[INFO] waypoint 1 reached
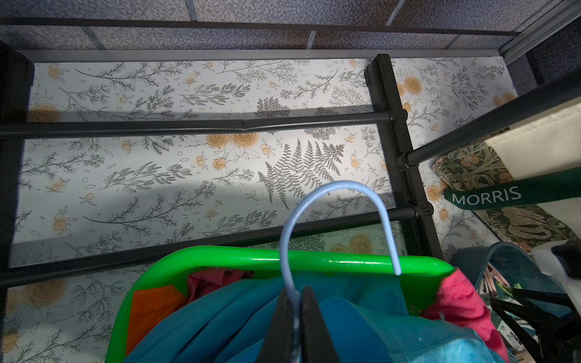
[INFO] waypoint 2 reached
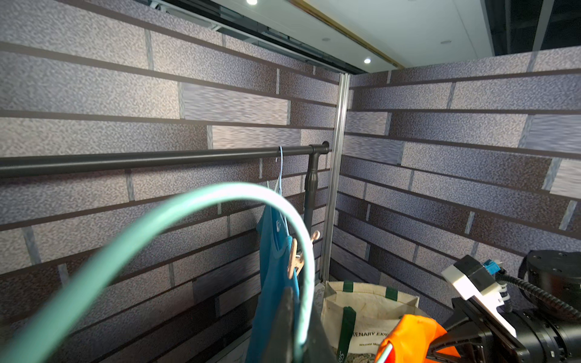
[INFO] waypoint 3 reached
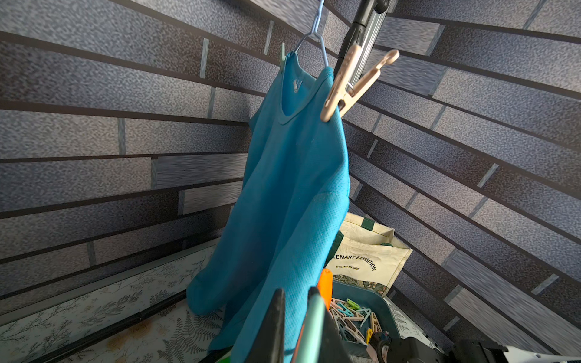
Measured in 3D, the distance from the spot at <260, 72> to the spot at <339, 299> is 66.9 cm.
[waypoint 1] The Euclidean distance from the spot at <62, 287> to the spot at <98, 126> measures 18.5 cm.
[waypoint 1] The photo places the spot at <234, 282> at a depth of 21.6 cm.
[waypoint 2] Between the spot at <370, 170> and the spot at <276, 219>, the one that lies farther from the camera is the spot at <370, 170>.
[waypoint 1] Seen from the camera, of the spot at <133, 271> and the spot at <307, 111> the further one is the spot at <307, 111>.
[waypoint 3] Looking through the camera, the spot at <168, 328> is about 45.3 cm away.
